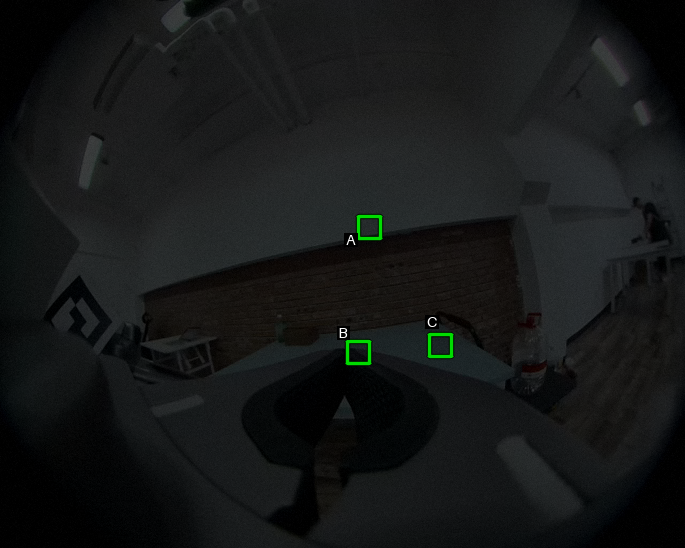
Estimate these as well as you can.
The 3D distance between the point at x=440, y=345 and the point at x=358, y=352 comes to 726 millimetres.
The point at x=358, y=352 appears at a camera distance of 98 millimetres.
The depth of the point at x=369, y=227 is 1070 millimetres.
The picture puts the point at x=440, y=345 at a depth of 623 millimetres.
